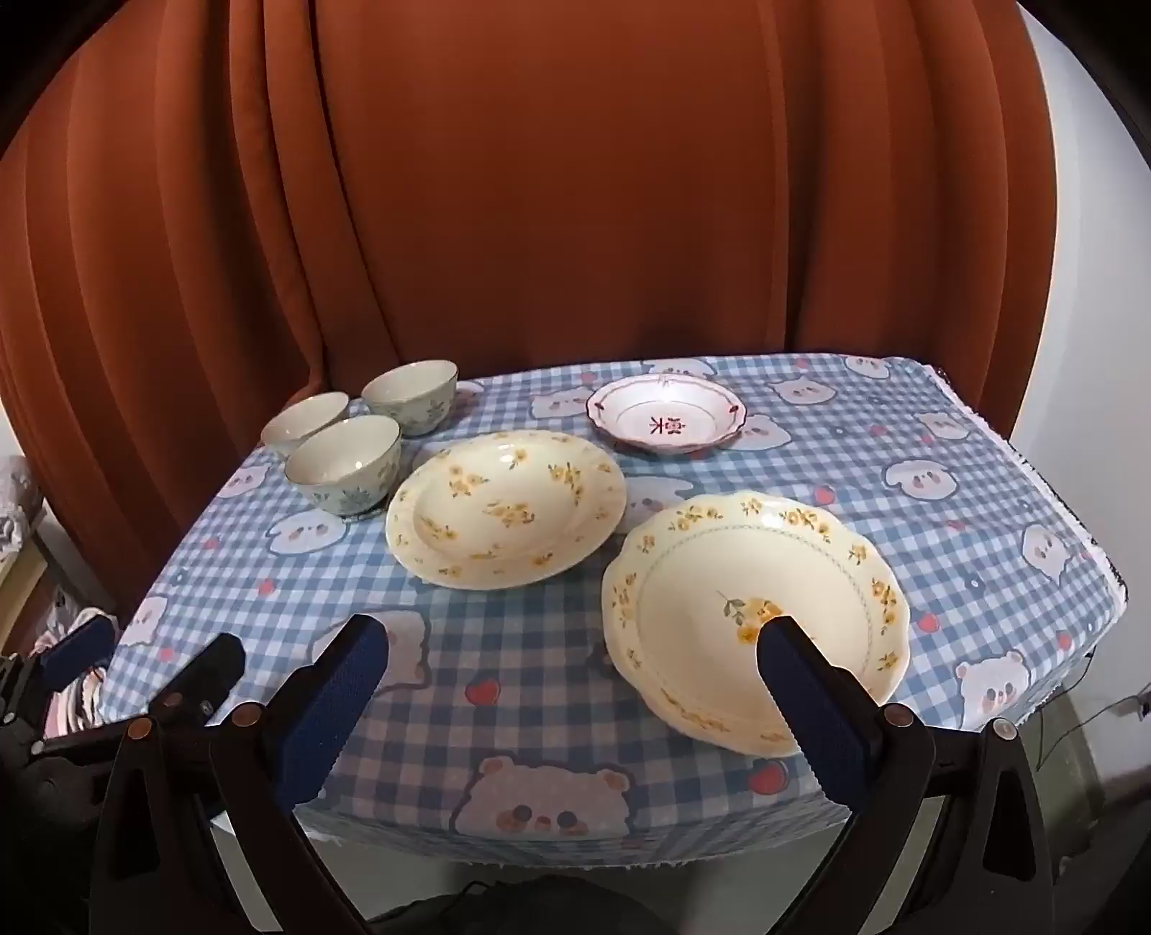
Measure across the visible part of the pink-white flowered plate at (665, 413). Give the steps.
Actual span ~ 17.1 cm
Edge pixels: (588, 413), (746, 413)
Apparent span = 746 - 588 = 158 px
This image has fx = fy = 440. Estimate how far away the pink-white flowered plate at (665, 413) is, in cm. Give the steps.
Depth = focal length * actual span / apparent span = 440 * 17.1 / 158 = 47.6 cm
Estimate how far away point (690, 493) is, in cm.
39.5
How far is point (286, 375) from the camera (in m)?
0.657
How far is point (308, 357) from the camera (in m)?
0.555
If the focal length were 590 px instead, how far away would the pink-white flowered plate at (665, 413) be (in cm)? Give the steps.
Depth = focal length * actual span / apparent span = 590 * 17.1 / 158 = 63.9 cm
